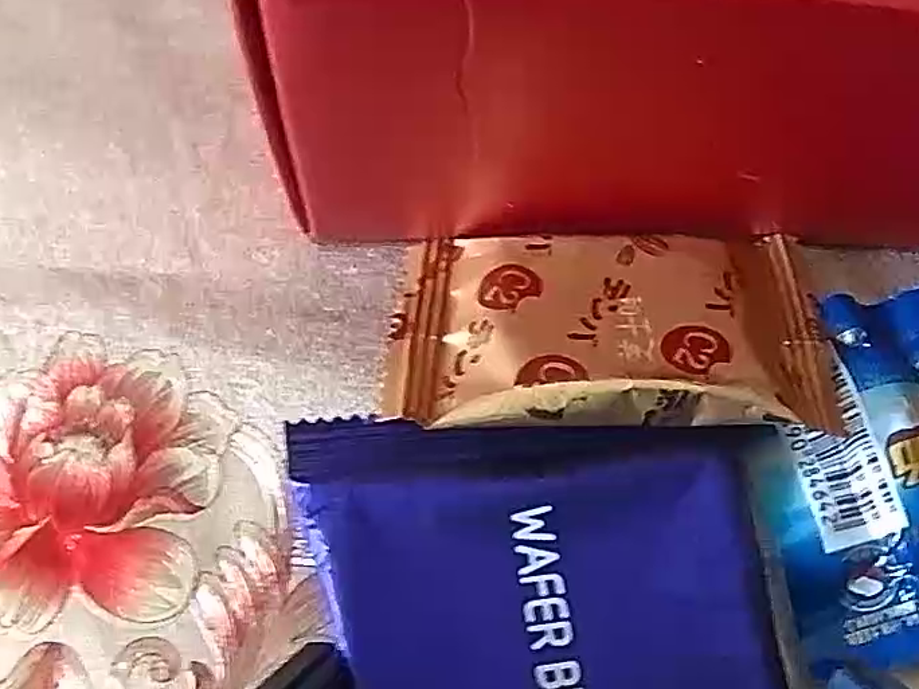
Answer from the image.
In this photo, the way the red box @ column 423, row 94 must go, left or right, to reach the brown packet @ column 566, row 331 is right.
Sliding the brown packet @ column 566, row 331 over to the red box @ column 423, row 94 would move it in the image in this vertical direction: up.
